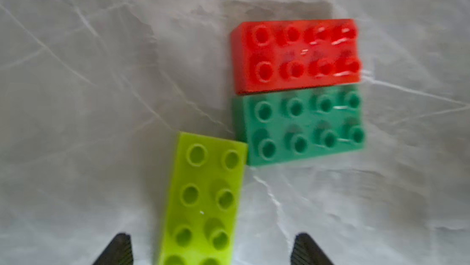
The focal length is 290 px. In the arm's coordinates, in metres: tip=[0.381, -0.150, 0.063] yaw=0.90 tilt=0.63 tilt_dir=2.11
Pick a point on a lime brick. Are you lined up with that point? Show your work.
Lime brick: pixel (200, 213)
Going straight down, the gripper lands at: (193, 220)
Offset right in the picture ≈ 0.003 m
Offset up in the picture ≈ 0.002 m
Picture right, in the arm's axes = (cos(yaw), sin(yaw)) = (cos(0.90), sin(0.90)) = (0.622, 0.783)
Picture up, in the arm's axes = (-sin(yaw), cos(yaw)) = (-0.783, 0.622)
Move = offset right × picture right + offset up × picture up = 0.003 × (0.622, 0.783) + 0.002 × (-0.783, 0.622) = (0.000, 0.004) m
New position = tip + move = (0.381, -0.150) + (0.000, 0.004) = (0.381, -0.146) m
Distance to move = √(0.000² + 0.004²) = 0.004 m
Lined up (within 0.02 m)? 0.004 < 0.02, so yes
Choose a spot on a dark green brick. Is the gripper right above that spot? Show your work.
Dark green brick: pixel (300, 126)
Going straight down, the gripper lands at: (193, 220)
Offset right in the picture ≈ 0.054 m
Offset up in the picture ≈ 0.038 m
Picture right, in the arm's axes = (cos(yaw), sin(yaw)) = (cos(0.90), sin(0.90)) = (0.622, 0.783)
Picture up, in the arm's axes = (-sin(yaw), cos(yaw)) = (-0.783, 0.622)
Move = offset right × picture right + offset up × picture up = 0.054 × (0.622, 0.783) + 0.038 × (-0.783, 0.622) = (0.004, 0.066) m
New position = tip + move = (0.381, -0.150) + (0.004, 0.066) = (0.385, -0.084) m
Distance to move = √(0.004² + 0.066²) = 0.066 m
Lined up (within 0.02 m)? 0.066 ≥ 0.02, so no
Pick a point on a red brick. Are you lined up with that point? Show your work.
Red brick: pixel (295, 54)
Going straight down, the gripper lands at: (193, 220)
Offset right in the picture ≈ 0.052 m
Offset up in the picture ≈ 0.072 m
Picture right, in the arm's axes = (cos(yaw), sin(yaw)) = (cos(0.90), sin(0.90)) = (0.622, 0.783)
Picture up, in the arm's axes = (-sin(yaw), cos(yaw)) = (-0.783, 0.622)
Move = offset right × picture right + offset up × picture up = 0.052 × (0.622, 0.783) + 0.072 × (-0.783, 0.622) = (-0.024, 0.085) m
New position = tip + move = (0.381, -0.150) + (-0.024, 0.085) = (0.357, -0.065) m
Distance to move = √((-0.024)² + 0.085²) = 0.088 m
Lined up (within 0.02 m)? 0.088 ≥ 0.02, so no
